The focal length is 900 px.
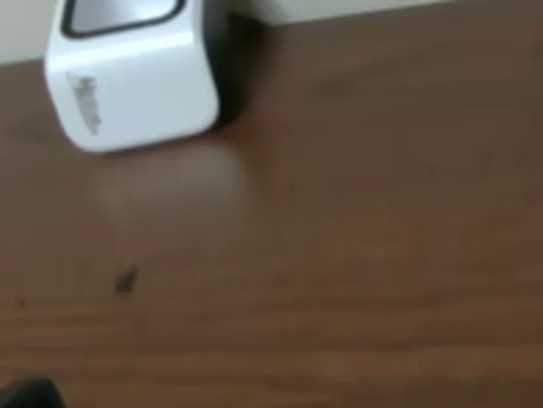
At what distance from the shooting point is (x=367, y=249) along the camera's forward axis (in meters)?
0.406

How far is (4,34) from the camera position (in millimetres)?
701

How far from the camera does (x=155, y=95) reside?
0.518m

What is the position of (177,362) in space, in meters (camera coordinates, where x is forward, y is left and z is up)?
(0.385, 0.034, -0.062)

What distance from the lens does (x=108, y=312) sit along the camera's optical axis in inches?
16.82

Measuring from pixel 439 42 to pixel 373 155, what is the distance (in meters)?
0.130

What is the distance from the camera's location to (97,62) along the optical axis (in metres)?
0.510

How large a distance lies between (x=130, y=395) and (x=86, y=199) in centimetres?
16.2

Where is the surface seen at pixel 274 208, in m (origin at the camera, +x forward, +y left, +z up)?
(0.457, -0.004, -0.002)

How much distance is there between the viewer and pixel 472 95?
1.609 ft

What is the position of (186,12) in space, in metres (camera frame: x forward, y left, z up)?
(0.513, 0.044, 0.106)

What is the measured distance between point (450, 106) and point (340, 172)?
0.251 feet

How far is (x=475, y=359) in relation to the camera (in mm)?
333

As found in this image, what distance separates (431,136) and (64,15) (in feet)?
0.732

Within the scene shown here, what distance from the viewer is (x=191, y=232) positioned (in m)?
0.460

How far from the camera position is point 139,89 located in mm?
517
